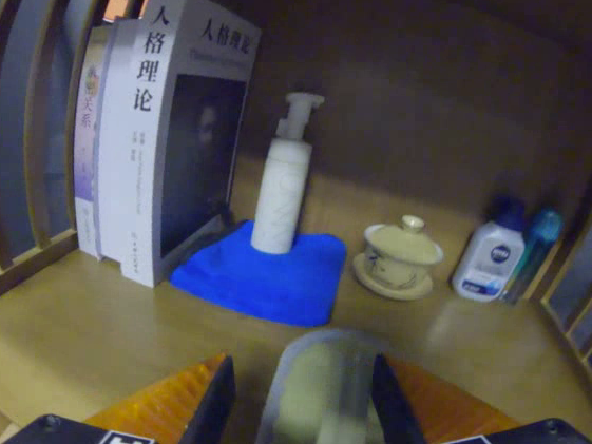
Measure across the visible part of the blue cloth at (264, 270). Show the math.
True span ≈ 13.1 cm
Edge pixels: (192, 256), (337, 285)
Span in the image = √((337 − 192)² + (285 − 256)²) = 148 px
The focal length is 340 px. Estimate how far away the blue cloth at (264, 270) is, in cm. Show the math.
Depth = focal length × true span ÷ span in the image = 340 × 13.1 ÷ 148 = 30.1 cm
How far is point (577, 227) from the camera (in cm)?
31.7
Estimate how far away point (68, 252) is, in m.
0.264
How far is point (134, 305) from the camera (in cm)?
23.5
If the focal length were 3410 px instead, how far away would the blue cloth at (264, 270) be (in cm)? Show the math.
Depth = focal length × true span ÷ span in the image = 3410 × 13.1 ÷ 148 = 301.8 cm
